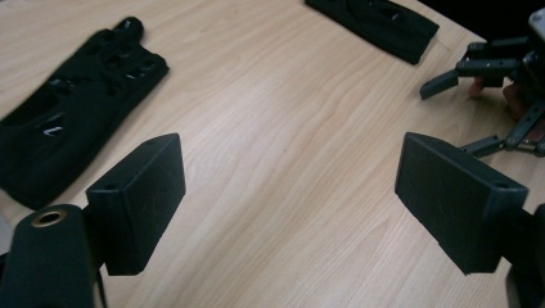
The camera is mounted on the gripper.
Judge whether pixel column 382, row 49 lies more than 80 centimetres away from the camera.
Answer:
No
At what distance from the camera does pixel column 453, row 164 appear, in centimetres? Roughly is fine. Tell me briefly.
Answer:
Pixel column 453, row 164 is at a depth of 8 centimetres.
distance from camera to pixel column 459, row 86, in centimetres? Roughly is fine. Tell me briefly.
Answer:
The range from the camera to pixel column 459, row 86 is 35 centimetres.
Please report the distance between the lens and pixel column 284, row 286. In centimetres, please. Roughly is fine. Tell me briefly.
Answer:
Pixel column 284, row 286 is at a depth of 22 centimetres.
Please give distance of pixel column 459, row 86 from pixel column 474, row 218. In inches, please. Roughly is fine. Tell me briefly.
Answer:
distance from pixel column 459, row 86 to pixel column 474, row 218 is roughly 14 inches
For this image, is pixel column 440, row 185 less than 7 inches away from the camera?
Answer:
Yes
